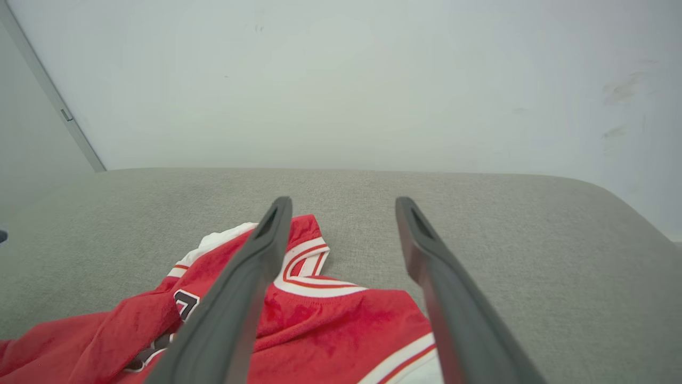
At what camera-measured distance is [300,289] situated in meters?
0.23

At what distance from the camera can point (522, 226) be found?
328 mm

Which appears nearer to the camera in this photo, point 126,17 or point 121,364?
point 121,364

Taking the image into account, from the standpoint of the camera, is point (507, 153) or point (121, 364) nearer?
point (121, 364)

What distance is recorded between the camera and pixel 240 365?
0.199ft

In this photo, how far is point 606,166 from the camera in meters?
0.56

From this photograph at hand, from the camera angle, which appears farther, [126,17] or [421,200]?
[126,17]

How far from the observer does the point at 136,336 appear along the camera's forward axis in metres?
0.21

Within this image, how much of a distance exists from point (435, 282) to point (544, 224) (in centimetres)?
35.3

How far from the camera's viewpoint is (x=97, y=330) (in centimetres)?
20.3

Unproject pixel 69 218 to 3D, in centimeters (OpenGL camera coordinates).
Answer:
(-46.0, -5.0, -42.2)

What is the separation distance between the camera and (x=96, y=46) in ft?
2.02

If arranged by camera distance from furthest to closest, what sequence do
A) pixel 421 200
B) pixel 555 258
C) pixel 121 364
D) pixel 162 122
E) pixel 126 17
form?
pixel 162 122 → pixel 126 17 → pixel 421 200 → pixel 555 258 → pixel 121 364

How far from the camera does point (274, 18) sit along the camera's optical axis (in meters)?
0.52

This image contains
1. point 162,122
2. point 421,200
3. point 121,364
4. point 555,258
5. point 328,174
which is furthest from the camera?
point 162,122

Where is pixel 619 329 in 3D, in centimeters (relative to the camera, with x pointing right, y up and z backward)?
(25.1, -12.6, -21.5)

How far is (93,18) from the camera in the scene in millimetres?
580

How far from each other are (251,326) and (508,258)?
30.7 centimetres

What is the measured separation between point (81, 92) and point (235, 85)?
48.9cm

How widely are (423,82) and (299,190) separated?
34.6 cm

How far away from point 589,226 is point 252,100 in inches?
26.20

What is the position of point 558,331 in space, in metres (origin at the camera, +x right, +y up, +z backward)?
(0.194, -0.126, -0.220)

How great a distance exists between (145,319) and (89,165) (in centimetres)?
88.2
